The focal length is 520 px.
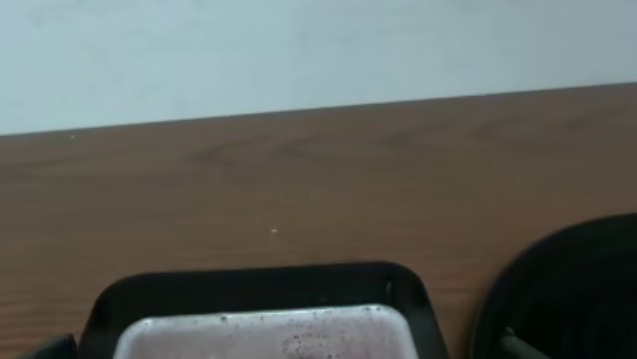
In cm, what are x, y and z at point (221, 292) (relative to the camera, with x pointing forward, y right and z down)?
(31.3, -6.0, 6.9)

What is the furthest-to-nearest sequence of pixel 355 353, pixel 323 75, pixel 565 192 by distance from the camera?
pixel 323 75, pixel 565 192, pixel 355 353

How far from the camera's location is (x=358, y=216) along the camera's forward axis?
427 mm

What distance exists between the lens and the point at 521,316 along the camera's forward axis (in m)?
0.32

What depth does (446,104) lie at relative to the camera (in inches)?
24.37

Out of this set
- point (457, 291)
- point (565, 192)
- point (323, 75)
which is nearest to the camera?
point (457, 291)

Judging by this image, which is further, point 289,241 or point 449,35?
point 449,35

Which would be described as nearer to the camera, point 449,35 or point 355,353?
point 355,353

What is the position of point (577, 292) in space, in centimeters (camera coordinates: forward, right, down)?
(33.8, 16.3, 7.2)

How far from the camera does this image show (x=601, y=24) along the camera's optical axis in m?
0.62

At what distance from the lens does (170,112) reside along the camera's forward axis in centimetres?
58.1

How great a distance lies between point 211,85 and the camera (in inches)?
22.63

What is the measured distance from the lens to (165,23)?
1.748 feet

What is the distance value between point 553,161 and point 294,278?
0.30 metres

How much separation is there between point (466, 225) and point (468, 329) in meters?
0.11

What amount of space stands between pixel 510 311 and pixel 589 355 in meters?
0.05

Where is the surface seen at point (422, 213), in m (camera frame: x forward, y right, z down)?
(0.430, 0.084, 0.027)

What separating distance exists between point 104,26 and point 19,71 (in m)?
0.11

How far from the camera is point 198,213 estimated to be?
433mm

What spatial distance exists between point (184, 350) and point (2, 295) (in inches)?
6.07

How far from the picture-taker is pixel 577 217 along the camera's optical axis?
42.2 cm

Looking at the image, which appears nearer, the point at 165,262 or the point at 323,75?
the point at 165,262

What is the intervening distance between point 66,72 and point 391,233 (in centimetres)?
38.7
